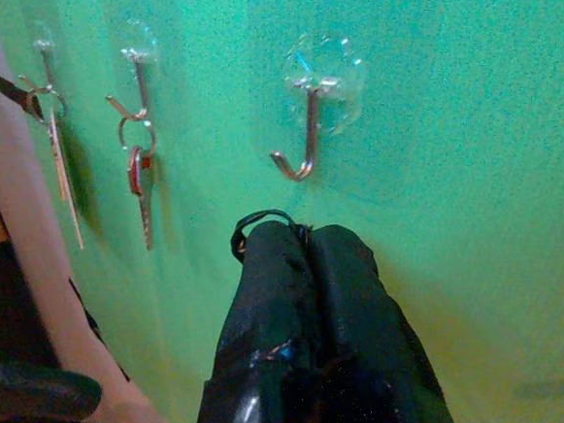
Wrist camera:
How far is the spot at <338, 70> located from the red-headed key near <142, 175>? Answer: 10.5 cm
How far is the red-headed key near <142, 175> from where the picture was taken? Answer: 16.8 cm
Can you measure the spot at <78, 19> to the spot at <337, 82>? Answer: 13.7 cm
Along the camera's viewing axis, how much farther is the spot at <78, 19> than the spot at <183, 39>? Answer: 4.4 cm
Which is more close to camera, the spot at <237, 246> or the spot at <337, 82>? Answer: the spot at <337, 82>
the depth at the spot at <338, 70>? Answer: 9.7 cm
